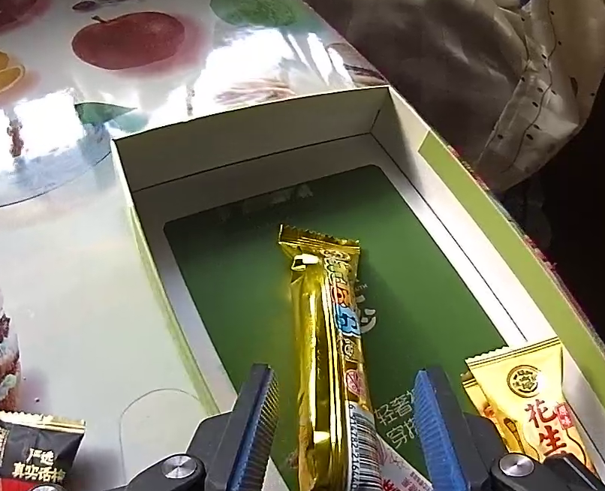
the spot at pixel x=4, y=435-the spot at pixel x=447, y=447 closer to camera ... spot at pixel x=447, y=447
the spot at pixel x=170, y=330 distance to camera (cm) ... 17.6
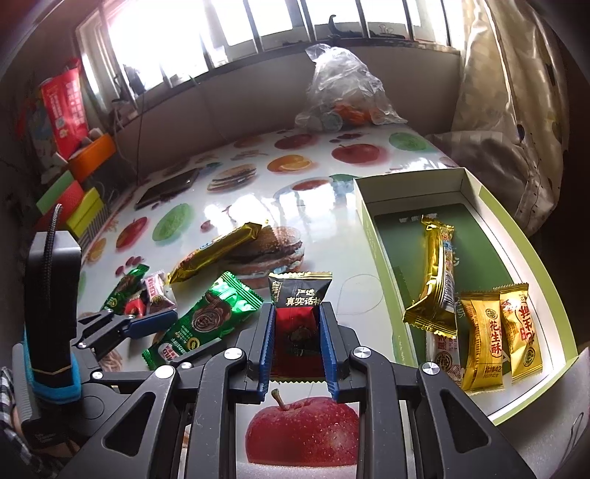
the spot at pixel x=159, y=190-the spot at pixel x=116, y=192 closer to camera ... spot at pixel x=159, y=190
the spot at pixel x=285, y=291 distance to camera (cm) ... 12.6
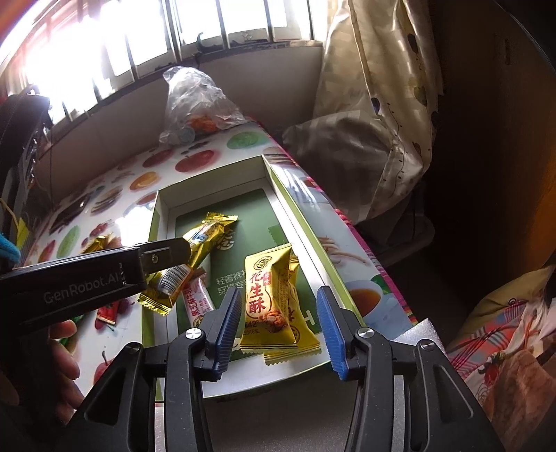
the spot at pixel x=202, y=117-the spot at pixel x=408, y=250 closer to camera ... spot at pixel x=202, y=117
the spot at pixel x=417, y=241 distance to camera (cm) ... 57.2
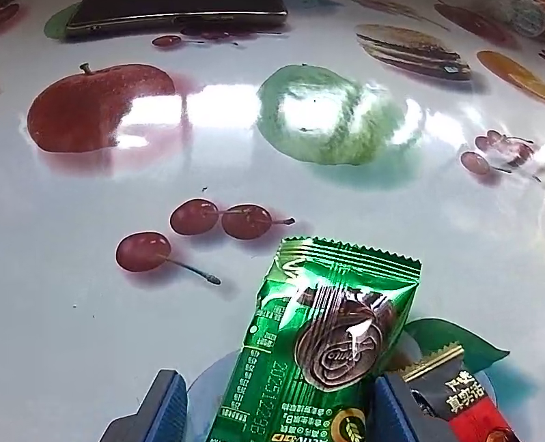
the spot at pixel x=106, y=174-the spot at pixel x=300, y=7 closer to camera ... spot at pixel x=106, y=174
the spot at pixel x=119, y=125 distance to camera (cm) ... 19.8
